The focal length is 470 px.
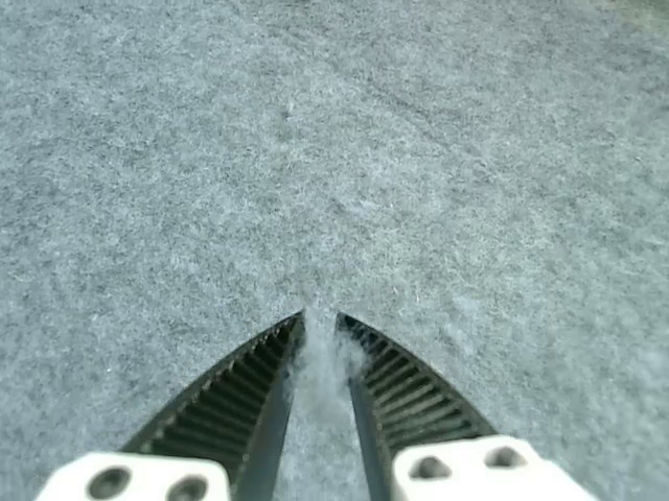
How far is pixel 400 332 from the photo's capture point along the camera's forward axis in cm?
17.2

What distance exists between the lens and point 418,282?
0.180m

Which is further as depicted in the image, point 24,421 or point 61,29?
point 61,29

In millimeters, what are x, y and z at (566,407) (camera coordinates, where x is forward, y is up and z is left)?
(163, -54, -80)

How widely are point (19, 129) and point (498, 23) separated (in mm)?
227

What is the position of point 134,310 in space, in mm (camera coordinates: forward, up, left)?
(173, -22, 73)

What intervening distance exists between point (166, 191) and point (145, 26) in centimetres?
9.4

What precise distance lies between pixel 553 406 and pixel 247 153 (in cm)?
15.2

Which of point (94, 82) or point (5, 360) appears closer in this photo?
point (5, 360)

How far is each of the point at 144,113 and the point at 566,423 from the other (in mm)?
207

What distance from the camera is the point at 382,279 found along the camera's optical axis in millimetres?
180

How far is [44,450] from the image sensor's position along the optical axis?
154mm

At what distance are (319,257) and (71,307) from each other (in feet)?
0.303

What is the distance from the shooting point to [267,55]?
0.732 ft

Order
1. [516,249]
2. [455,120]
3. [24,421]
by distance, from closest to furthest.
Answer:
[24,421]
[516,249]
[455,120]

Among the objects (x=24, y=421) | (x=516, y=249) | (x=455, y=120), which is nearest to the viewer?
(x=24, y=421)

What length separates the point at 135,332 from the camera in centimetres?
17.0

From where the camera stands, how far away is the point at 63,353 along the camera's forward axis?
0.166 metres

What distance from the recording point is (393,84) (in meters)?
0.218

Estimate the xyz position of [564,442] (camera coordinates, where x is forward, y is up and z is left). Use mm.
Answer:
(159, -65, -77)

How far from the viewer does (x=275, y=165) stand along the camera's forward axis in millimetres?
199

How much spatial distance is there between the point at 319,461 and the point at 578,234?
0.432ft

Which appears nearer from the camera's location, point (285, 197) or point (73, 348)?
point (73, 348)
